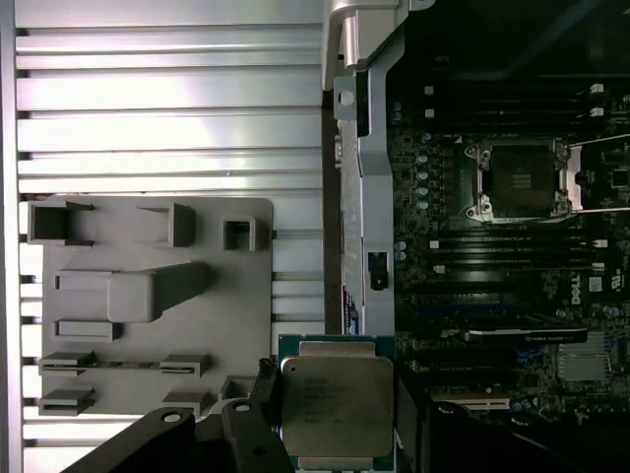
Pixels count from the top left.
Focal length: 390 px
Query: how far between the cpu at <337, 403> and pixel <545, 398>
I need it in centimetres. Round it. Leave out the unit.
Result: 30
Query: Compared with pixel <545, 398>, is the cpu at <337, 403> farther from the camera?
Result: no
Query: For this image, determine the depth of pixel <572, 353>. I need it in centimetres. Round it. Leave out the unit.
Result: 35
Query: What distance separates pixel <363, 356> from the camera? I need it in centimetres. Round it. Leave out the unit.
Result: 15
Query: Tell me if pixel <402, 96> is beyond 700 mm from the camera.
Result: no
